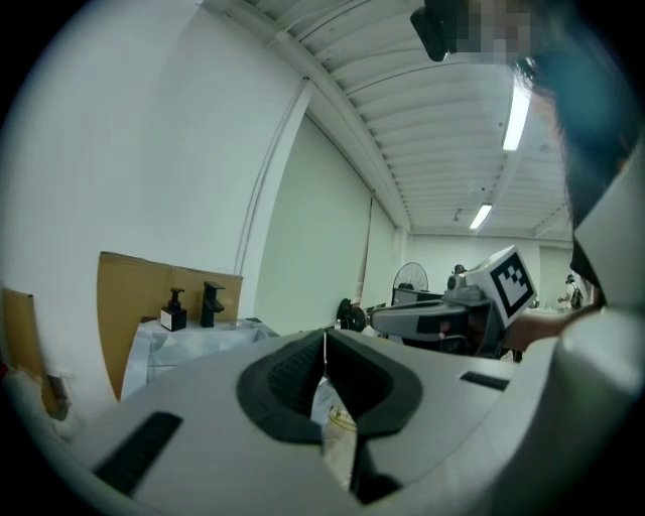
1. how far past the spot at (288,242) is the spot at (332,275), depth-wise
19in
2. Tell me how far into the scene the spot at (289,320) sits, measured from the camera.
47in
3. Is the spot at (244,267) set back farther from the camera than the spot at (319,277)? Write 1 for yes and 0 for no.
0
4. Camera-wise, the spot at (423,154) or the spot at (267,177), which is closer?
The spot at (267,177)
